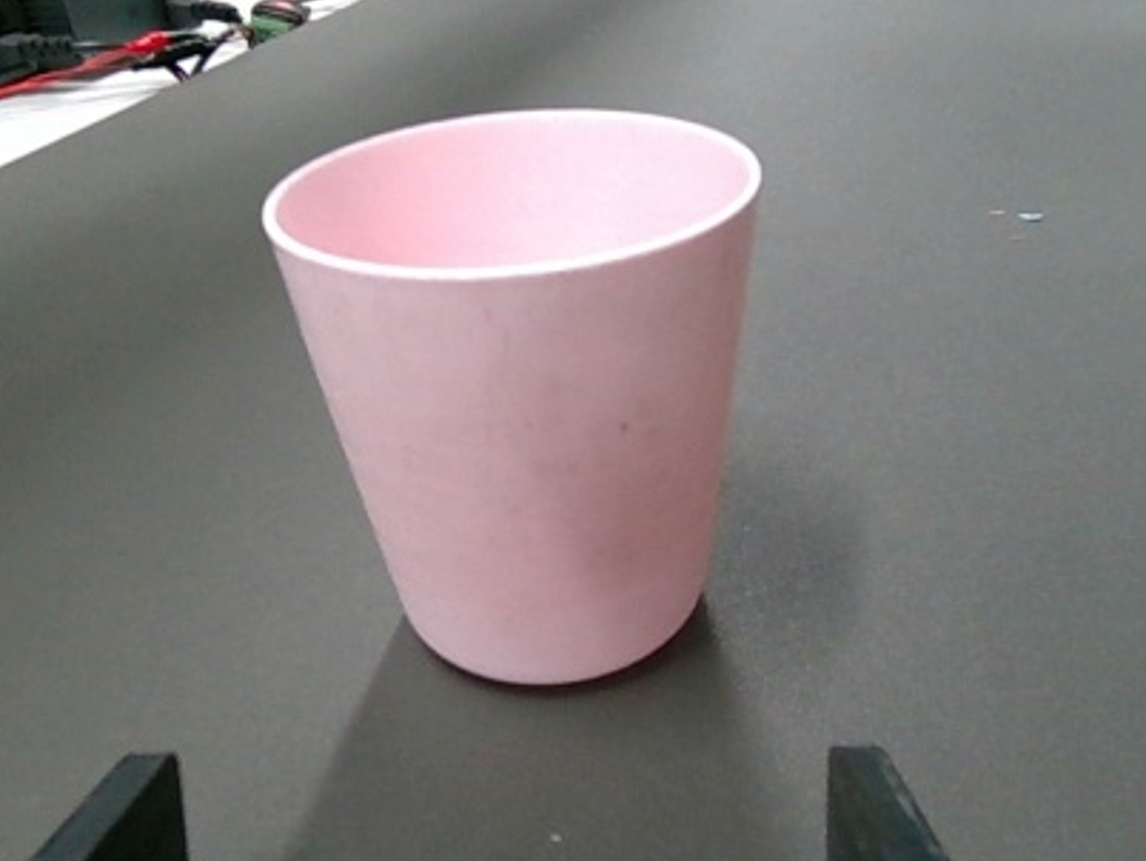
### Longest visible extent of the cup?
Approximately 101 mm.

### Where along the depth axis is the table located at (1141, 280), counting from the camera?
Approximately 312 mm.

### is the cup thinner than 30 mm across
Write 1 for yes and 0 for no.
0

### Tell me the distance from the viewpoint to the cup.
Approximately 149 mm.

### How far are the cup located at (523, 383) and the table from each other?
Approximately 236 mm.

